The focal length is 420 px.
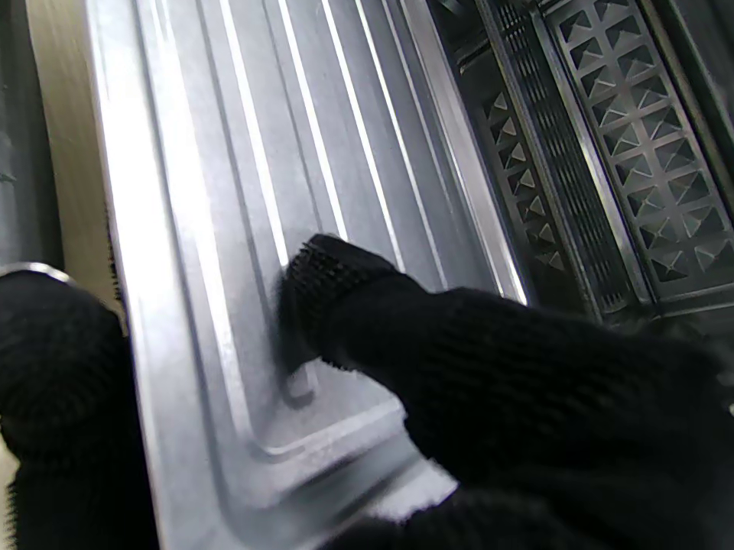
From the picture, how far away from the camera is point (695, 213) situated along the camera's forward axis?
253 mm

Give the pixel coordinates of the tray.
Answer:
[253, 198]

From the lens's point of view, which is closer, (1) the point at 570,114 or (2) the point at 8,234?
(2) the point at 8,234

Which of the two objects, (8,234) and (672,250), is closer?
(8,234)

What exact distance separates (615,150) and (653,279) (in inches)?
3.28

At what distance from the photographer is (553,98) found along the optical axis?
0.294 m

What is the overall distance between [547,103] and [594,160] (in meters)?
0.050

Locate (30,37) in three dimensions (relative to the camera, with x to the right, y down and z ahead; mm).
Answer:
(-117, -83, 133)

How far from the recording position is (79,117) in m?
0.140

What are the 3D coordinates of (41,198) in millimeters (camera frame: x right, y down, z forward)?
(-104, -24, 124)

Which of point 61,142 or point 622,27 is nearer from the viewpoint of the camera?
point 61,142

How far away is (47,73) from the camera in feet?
0.447

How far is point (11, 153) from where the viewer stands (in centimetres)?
12.0

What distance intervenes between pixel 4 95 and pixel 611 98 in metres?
0.314

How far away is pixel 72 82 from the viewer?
14.2cm

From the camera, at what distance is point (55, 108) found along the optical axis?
0.135 metres

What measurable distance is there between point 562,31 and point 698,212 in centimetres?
14.4

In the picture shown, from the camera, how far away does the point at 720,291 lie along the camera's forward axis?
0.811 feet
